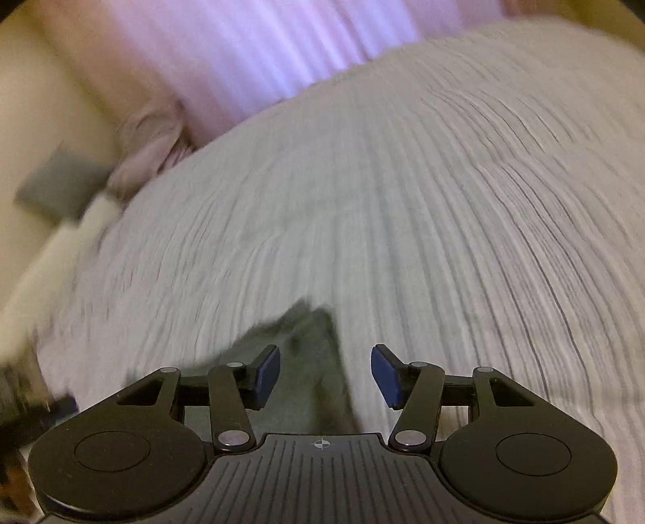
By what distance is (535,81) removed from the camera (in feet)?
0.805

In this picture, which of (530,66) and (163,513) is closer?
(163,513)

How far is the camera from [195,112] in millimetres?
1000

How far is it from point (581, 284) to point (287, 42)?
110.2 centimetres

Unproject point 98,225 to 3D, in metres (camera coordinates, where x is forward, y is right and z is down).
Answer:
(0.930, -0.906, -0.216)

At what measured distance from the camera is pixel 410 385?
0.092 m

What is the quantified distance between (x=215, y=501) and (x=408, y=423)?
46 millimetres

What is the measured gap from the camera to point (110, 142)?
1.005 m

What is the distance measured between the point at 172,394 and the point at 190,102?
127.3 cm

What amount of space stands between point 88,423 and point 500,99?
1.324ft

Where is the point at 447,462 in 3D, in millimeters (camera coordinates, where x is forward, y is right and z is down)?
(49, 24, 37)

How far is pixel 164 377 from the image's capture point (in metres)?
0.082

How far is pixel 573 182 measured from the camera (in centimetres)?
15.5

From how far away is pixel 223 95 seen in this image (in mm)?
950

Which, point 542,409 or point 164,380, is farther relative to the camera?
point 164,380

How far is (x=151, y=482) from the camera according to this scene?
3.9 cm

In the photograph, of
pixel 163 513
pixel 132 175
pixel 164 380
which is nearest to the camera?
pixel 163 513

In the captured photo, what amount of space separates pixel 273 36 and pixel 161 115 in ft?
1.833

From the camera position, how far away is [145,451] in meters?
0.046

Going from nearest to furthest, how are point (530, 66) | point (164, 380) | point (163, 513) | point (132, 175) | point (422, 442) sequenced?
1. point (163, 513)
2. point (422, 442)
3. point (164, 380)
4. point (530, 66)
5. point (132, 175)

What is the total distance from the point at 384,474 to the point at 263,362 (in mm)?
69

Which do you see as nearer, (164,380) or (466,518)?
(466,518)

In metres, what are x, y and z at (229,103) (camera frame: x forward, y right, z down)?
(0.971, -0.372, -0.679)
